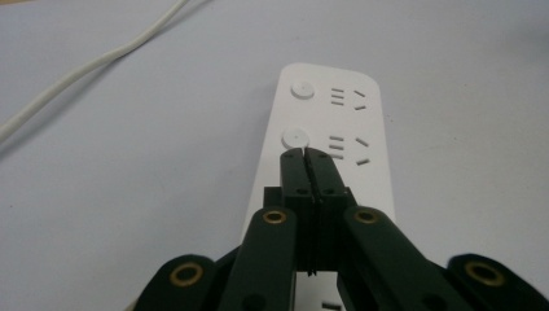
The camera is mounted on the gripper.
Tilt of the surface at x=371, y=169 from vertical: 89 deg
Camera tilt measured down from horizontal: 52 deg
